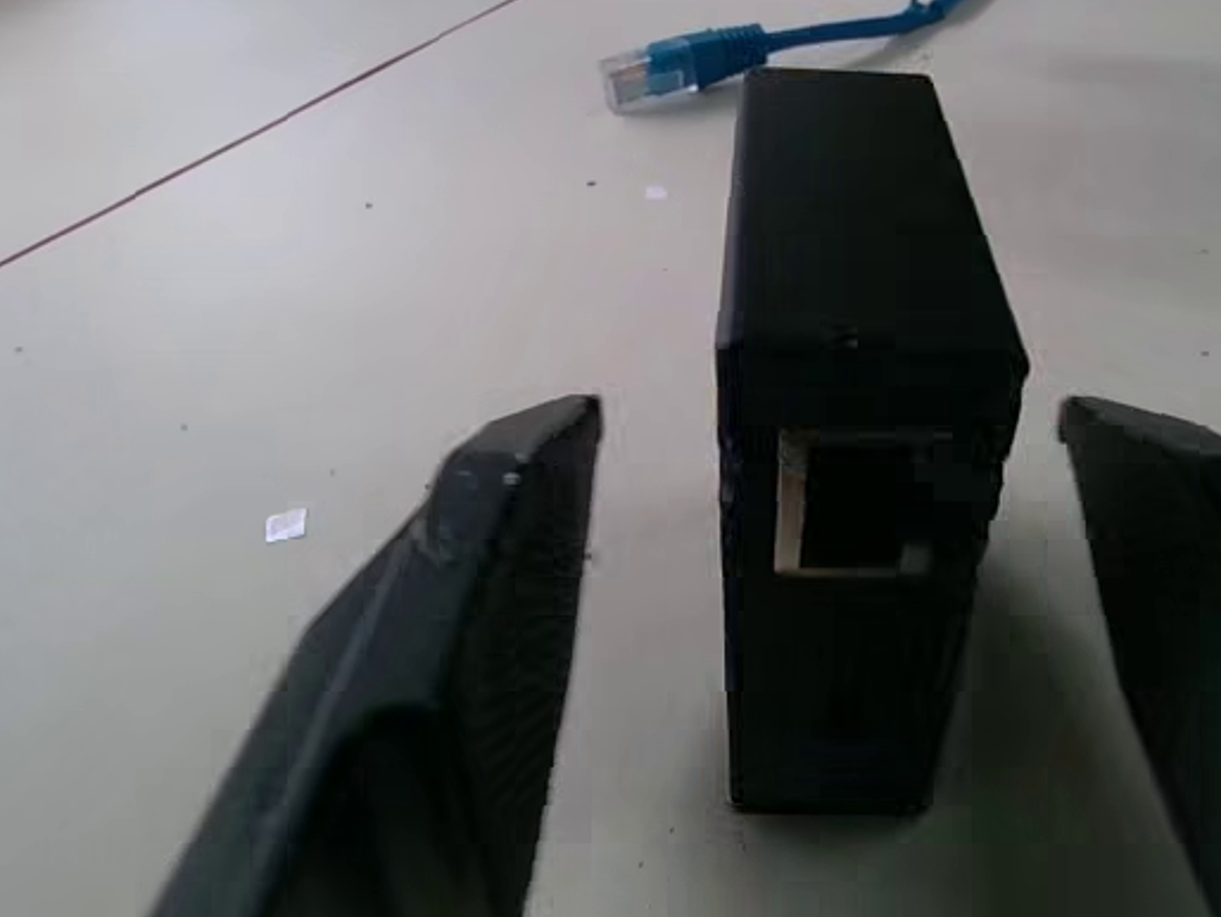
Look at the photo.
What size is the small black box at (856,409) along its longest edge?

Approximately 8.6 centimeters.

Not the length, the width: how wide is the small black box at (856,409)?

Roughly 2.4 centimeters.

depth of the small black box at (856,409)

About 7.6 centimeters.

